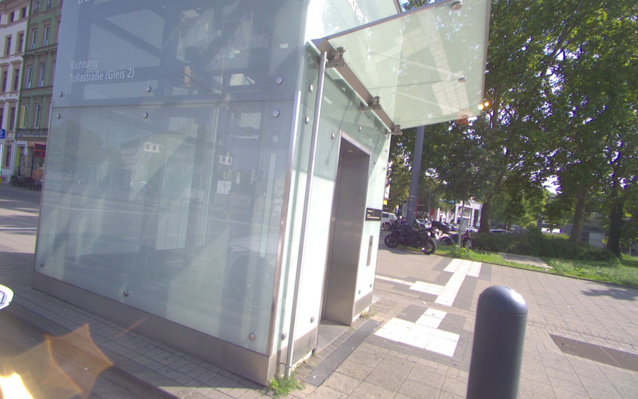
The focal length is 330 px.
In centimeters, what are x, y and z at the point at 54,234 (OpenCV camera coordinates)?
(-297, 28, 367)

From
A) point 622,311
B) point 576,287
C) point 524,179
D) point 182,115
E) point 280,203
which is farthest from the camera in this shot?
point 524,179

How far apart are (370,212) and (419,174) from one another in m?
11.8

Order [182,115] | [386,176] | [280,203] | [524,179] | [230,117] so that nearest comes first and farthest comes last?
[280,203] < [230,117] < [182,115] < [386,176] < [524,179]

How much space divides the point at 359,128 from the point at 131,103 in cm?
235

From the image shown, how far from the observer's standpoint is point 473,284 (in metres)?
7.87

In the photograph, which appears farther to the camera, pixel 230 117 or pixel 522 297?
pixel 522 297

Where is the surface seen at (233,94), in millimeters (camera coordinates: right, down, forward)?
(-717, -896, 2692)

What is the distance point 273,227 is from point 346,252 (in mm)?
1910

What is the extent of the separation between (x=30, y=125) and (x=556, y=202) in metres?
48.3

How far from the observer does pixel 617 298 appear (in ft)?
26.7

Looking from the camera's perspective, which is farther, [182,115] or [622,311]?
[622,311]

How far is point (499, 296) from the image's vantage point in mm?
7002

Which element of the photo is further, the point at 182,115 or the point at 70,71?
the point at 70,71

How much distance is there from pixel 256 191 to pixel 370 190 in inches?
77.0

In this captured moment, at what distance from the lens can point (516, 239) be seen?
21.2 meters

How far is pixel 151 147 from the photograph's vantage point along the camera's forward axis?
3.11 metres

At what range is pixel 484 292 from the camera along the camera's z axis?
7.28 m

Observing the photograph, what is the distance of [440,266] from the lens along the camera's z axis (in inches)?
386

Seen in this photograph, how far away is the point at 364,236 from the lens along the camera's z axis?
4.20 m

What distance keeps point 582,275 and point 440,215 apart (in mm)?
68362

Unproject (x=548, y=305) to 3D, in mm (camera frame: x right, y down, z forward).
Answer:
(4731, 1924, 6797)

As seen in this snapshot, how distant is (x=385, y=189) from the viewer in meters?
4.89
